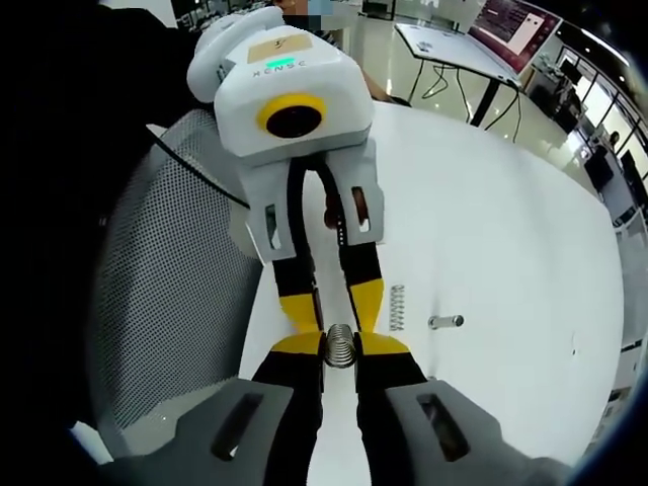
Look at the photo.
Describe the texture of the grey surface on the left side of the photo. It has a fine mesh-like pattern of small dots or holes.
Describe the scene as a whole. Two grippers with yellow-marked fingers meet over a white table, with a metal coil at their tips. Another spring and a small metal cylinder lie on the table nearby. Behind them is a bright room with a glossy floor, another table and a screen.
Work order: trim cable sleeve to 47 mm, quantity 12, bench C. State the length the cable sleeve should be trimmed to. 47 mm
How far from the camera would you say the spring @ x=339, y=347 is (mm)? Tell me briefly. Close to 102 millimetres.
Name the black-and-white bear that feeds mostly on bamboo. Giant panda
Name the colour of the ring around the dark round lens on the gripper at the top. Yellow
